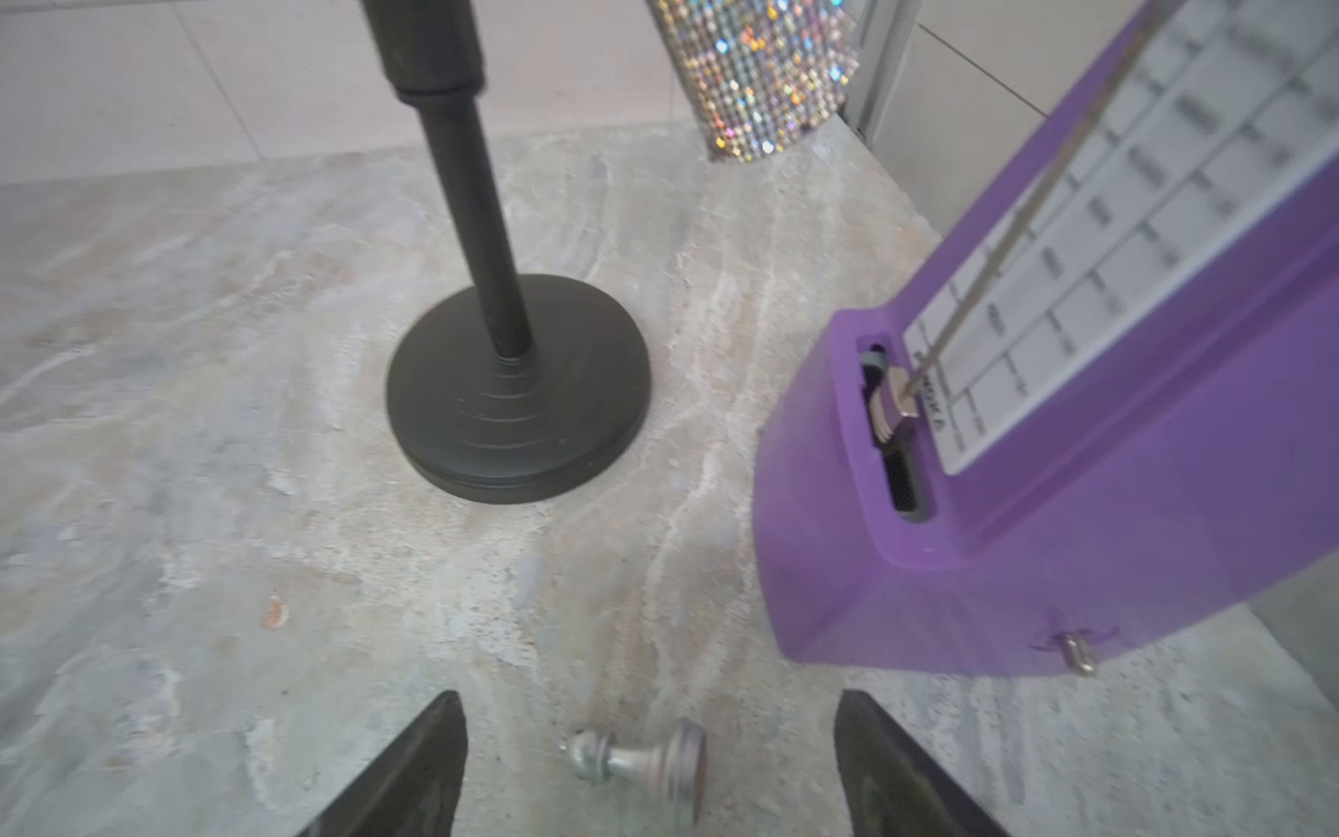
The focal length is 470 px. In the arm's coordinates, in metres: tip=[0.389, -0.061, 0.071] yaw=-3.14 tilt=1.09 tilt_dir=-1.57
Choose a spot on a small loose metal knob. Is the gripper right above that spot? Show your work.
Small loose metal knob: at (637, 759)
Where the gripper would land: (655, 736)
Offset right in the image ≈ -0.004 m
Offset up in the image ≈ -0.006 m
Image right, in the arm's axes = (cos(yaw), sin(yaw)) = (cos(-3.14), sin(-3.14)) = (-1.000, -0.002)
Image up, in the arm's axes = (-sin(yaw), cos(yaw)) = (0.002, -1.000)
Move = offset right · image right + offset up · image up = -0.004 · (-1.000, -0.002) + (-0.006) · (0.002, -1.000) = (0.004, 0.006) m
New position = tip + move = (0.389, -0.061) + (0.004, 0.006) = (0.393, -0.055) m
Length of the move = √(0.004² + 0.006²) = 0.007 m
Lined up (within 0.02 m)? 0.007 < 0.02, so yes
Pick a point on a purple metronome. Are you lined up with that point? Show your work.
Purple metronome: at (1051, 450)
Where the gripper would land: (655, 736)
Offset right in the image ≈ 0.072 m
Offset up in the image ≈ 0.034 m
Image right, in the arm's axes = (cos(yaw), sin(yaw)) = (cos(-3.14), sin(-3.14)) = (-1.000, -0.002)
Image up, in the arm's axes = (-sin(yaw), cos(yaw)) = (0.002, -1.000)
Move = offset right · image right + offset up · image up = 0.072 · (-1.000, -0.002) + 0.034 · (0.002, -1.000) = (-0.072, -0.034) m
New position = tip + move = (0.389, -0.061) + (-0.072, -0.034) = (0.317, -0.095) m
Length of the move = √((-0.072)² + (-0.034)²) = 0.080 m
Lined up (within 0.02 m)? 0.080 ≥ 0.02, so no
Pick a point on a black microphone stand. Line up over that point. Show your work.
Black microphone stand: at (519, 391)
Where the gripper would land: (655, 736)
Offset right in the image ≈ -0.057 m
Offset up in the image ≈ 0.112 m
Image right, in the arm's axes = (cos(yaw), sin(yaw)) = (cos(-3.14), sin(-3.14)) = (-1.000, -0.002)
Image up, in the arm's axes = (-sin(yaw), cos(yaw)) = (0.002, -1.000)
Move = offset right · image right + offset up · image up = -0.057 · (-1.000, -0.002) + 0.112 · (0.002, -1.000) = (0.057, -0.112) m
New position = tip + move = (0.389, -0.061) + (0.057, -0.112) = (0.446, -0.173) m
Length of the move = √(0.057² + (-0.112)²) = 0.126 m
Already lined up (within 0.02 m)? 0.126 ≥ 0.02, so no
